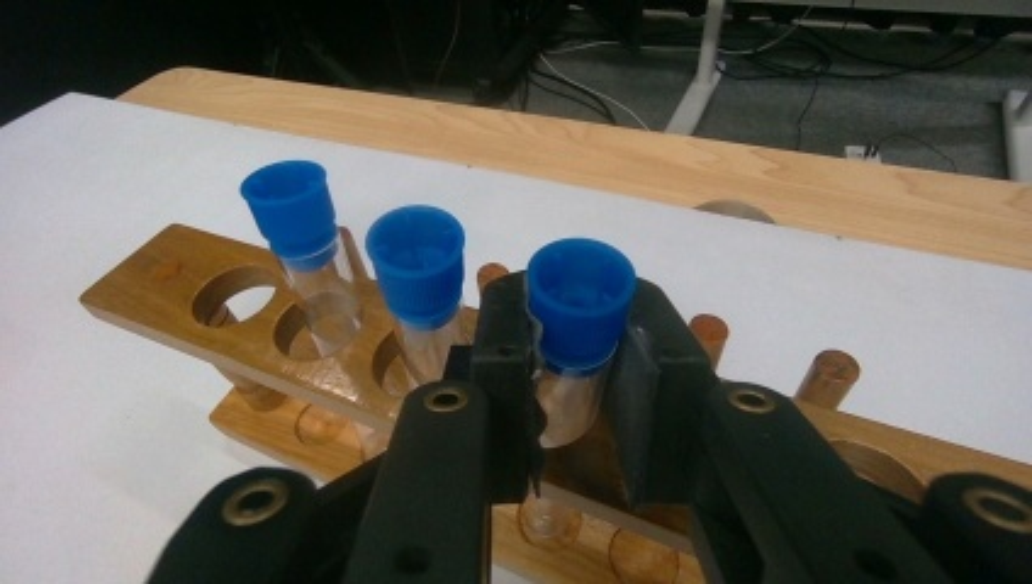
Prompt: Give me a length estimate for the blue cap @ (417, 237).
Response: roughly 2.1 cm

